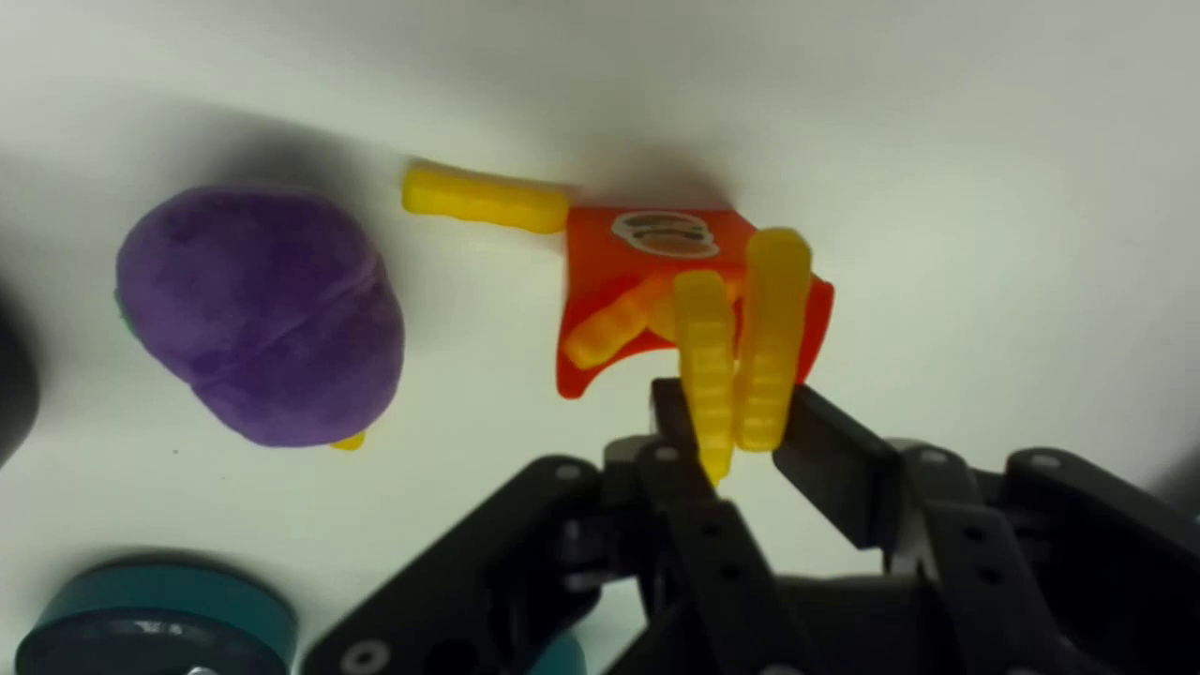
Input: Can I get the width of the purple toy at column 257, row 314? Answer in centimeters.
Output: Around 8.1 cm, I'd say.
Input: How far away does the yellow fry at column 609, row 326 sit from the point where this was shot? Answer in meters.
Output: About 0.199 m.
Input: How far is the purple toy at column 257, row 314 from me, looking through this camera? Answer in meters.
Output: About 0.180 m.
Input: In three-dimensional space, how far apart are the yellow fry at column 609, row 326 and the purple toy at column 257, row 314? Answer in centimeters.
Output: Just about 9.4 cm.
